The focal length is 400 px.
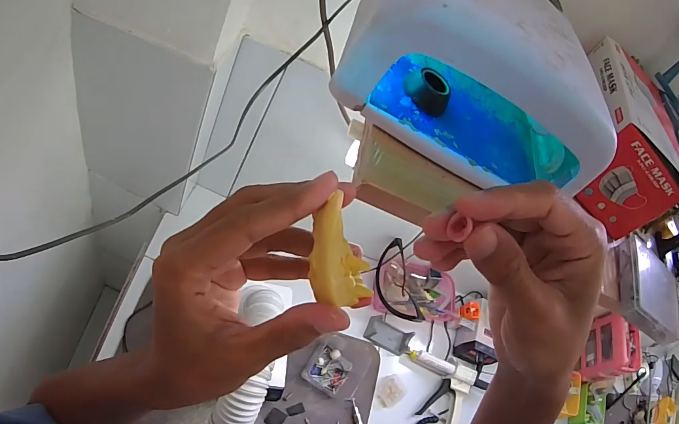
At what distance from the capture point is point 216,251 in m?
0.168

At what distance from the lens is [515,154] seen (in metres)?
0.289

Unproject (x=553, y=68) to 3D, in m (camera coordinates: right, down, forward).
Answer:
(0.125, -0.076, 0.196)

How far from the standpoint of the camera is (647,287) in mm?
285

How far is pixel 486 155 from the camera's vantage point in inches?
10.59

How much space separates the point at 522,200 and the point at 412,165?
0.325 ft

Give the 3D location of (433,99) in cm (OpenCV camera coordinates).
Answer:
(6.5, -7.4, 25.9)

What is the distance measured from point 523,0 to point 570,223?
0.562 feet

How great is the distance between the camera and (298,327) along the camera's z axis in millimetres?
167

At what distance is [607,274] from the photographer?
0.996 ft

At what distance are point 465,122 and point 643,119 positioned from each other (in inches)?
6.77

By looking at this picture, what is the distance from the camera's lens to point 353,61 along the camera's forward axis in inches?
8.63

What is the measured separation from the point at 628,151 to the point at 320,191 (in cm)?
26.6

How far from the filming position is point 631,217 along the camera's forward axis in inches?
11.89

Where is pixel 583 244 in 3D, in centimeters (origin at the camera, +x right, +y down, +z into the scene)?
(11.6, 1.9, 16.5)

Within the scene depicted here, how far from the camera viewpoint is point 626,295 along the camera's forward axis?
28.8cm

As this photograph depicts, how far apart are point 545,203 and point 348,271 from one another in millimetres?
91
